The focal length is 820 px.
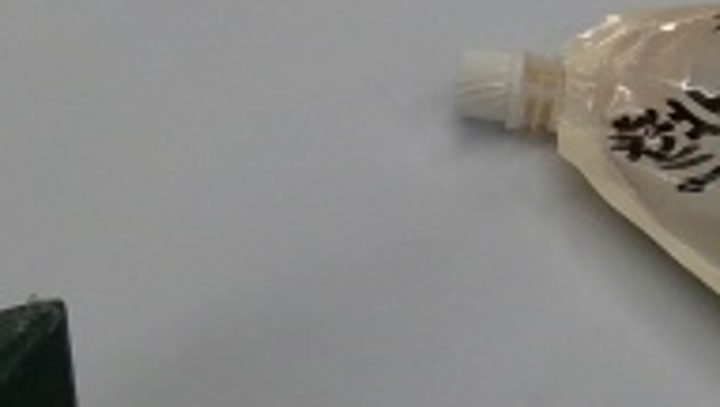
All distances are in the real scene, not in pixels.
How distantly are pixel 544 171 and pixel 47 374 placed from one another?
5.96 inches

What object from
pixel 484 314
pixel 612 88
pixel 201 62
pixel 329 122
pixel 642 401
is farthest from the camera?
pixel 201 62

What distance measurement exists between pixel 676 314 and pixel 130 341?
0.410 feet

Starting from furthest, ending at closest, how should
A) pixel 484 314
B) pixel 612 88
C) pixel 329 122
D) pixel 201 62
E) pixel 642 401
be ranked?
pixel 201 62 → pixel 329 122 → pixel 612 88 → pixel 484 314 → pixel 642 401

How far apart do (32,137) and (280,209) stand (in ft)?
0.30

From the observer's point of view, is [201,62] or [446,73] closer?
[446,73]

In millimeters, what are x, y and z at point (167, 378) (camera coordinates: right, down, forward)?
(-44, 40, 184)

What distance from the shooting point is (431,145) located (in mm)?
222

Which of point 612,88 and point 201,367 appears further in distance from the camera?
point 612,88

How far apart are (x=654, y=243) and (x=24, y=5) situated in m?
0.24

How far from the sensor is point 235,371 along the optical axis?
7.17 inches

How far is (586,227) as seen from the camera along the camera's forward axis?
7.66 inches

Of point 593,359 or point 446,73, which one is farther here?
point 446,73

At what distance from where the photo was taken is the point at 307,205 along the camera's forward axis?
215mm

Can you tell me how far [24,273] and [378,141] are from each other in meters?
0.10

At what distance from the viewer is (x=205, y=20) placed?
0.921ft

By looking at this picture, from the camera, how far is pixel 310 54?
0.847 feet

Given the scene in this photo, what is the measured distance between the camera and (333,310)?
0.19 meters

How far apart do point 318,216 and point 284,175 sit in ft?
0.06

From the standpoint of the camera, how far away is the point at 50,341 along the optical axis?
0.08 meters

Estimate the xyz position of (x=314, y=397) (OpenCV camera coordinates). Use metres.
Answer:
(-0.010, 0.042, 0.174)

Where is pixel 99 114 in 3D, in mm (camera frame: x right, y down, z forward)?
(-81, -27, 255)

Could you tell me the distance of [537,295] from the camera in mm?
184
